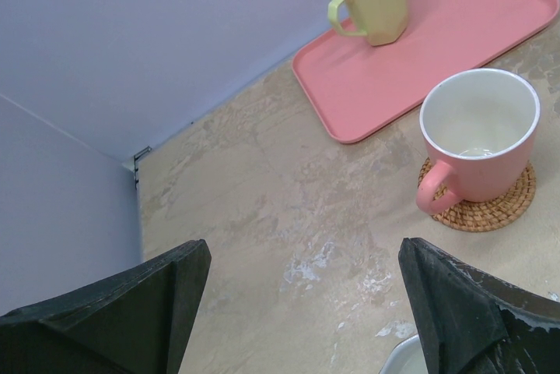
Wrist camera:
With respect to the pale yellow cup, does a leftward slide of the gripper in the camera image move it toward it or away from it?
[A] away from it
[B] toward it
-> A
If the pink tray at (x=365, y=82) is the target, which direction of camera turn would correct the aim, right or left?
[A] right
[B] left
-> A
